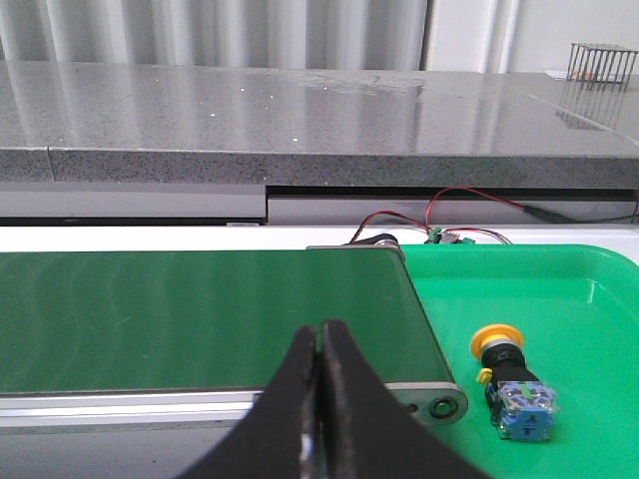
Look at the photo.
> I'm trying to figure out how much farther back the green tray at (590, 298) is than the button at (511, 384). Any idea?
0.141 m
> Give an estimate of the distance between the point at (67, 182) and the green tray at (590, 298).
0.548 m
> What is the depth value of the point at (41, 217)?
0.574 m
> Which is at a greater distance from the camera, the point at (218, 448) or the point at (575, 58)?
The point at (575, 58)
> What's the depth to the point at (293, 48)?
1.022 m
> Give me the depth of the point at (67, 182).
0.546 m
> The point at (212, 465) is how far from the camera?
0.063 m
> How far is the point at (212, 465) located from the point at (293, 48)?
1.041 m
